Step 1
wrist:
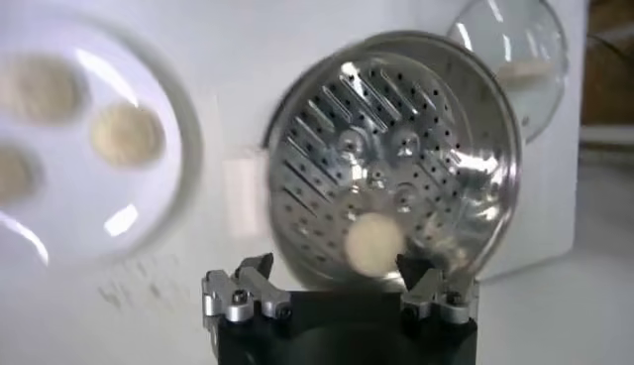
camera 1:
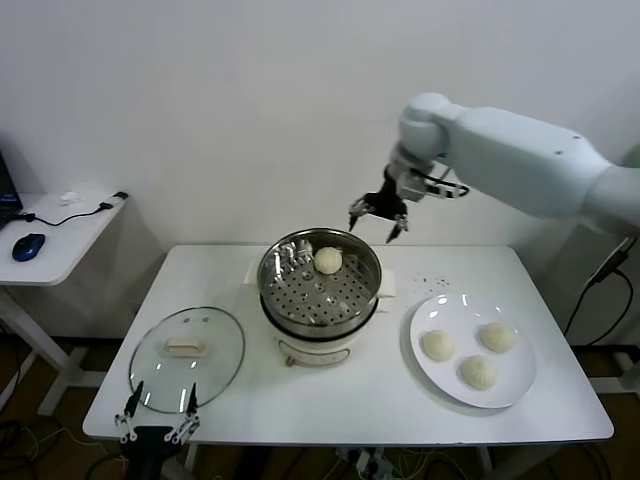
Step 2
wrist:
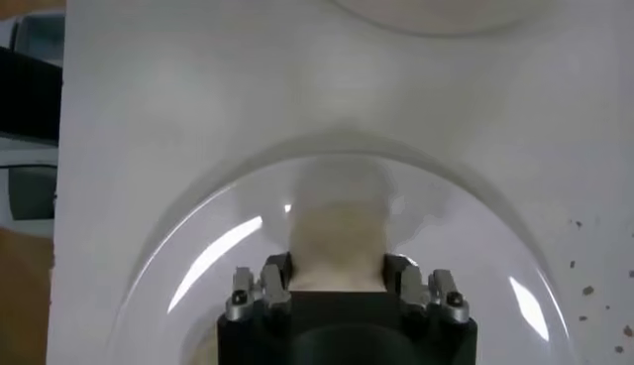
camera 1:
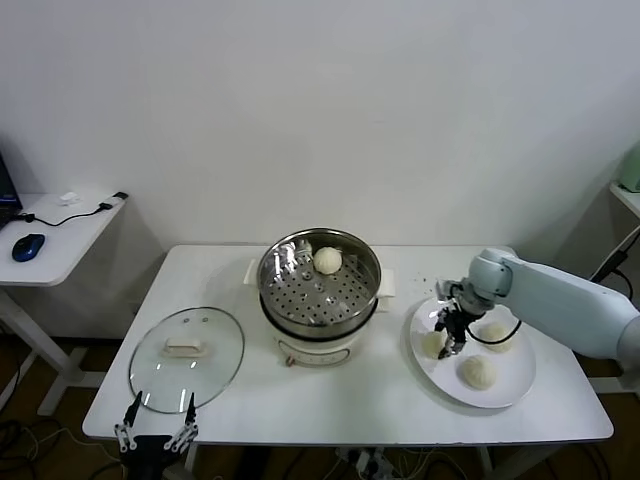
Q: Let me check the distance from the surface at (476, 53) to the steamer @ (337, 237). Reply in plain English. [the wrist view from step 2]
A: The direct distance between the surface at (476, 53) and the steamer @ (337, 237) works out to 18.0 cm.
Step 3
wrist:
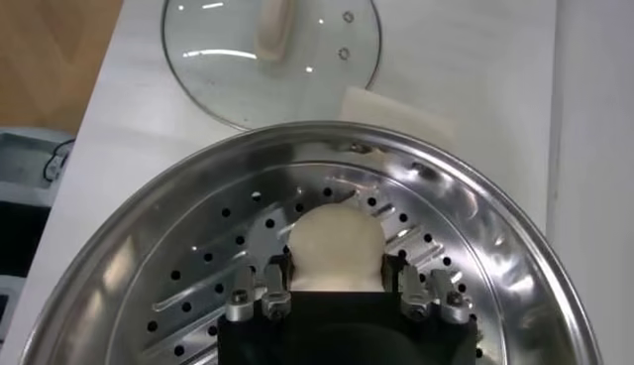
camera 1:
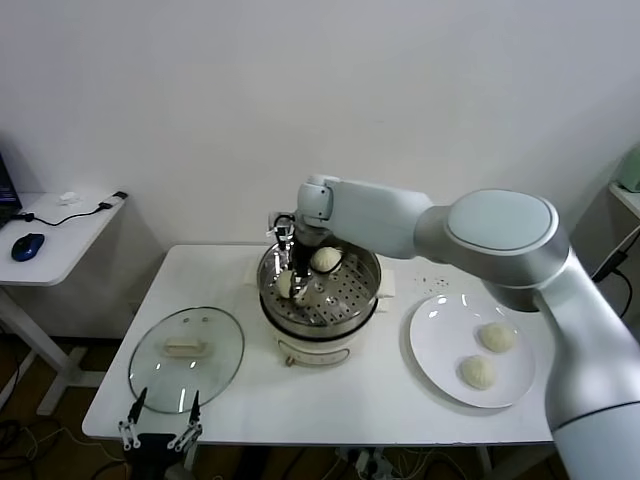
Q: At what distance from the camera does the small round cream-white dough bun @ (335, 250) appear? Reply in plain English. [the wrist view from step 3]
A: The depth of the small round cream-white dough bun @ (335, 250) is 21.1 cm.
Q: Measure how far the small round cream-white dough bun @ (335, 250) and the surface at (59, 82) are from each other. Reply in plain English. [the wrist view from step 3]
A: In the real scene, the small round cream-white dough bun @ (335, 250) and the surface at (59, 82) are separated by 138.2 cm, point to point.
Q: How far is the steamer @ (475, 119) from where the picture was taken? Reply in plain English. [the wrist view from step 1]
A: As far as I can tell, the steamer @ (475, 119) is 41.0 cm from the camera.
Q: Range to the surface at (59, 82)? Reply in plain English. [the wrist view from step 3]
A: From the lens, the surface at (59, 82) is about 114.4 cm away.
